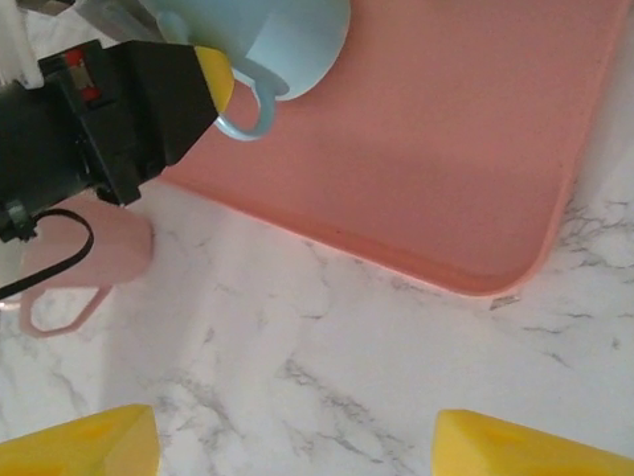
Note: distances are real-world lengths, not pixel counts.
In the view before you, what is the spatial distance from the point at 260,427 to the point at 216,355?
0.214 ft

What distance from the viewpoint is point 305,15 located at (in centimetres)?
28.4

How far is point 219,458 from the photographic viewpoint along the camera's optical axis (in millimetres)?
373

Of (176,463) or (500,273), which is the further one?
(176,463)

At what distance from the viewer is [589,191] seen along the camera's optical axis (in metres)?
0.231

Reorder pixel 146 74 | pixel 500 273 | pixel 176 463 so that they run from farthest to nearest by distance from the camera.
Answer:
pixel 176 463 → pixel 500 273 → pixel 146 74

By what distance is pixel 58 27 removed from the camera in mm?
645

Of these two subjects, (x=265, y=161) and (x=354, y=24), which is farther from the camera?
(x=265, y=161)

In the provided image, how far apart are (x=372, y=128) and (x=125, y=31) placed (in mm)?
200

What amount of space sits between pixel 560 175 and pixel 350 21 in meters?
0.164

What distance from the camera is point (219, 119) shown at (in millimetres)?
292

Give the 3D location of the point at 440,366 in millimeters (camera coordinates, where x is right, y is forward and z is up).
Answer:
(62, 269, -66)

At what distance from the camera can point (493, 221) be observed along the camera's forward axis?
255 millimetres

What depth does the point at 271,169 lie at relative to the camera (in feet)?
1.180

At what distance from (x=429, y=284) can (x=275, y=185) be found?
5.18 inches

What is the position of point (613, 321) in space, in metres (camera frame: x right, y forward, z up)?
(0.123, 0.221, -0.035)

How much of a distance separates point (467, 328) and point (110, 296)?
0.362m

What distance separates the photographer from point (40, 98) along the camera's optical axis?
212 millimetres

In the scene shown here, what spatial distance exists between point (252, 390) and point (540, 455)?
0.303 m

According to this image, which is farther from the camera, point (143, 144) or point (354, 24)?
point (354, 24)

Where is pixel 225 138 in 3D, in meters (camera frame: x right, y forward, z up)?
(-0.070, 0.395, 0.076)

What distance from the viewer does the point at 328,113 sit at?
33.0 cm

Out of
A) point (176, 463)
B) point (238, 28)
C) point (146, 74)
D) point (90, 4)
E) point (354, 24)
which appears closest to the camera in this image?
point (146, 74)
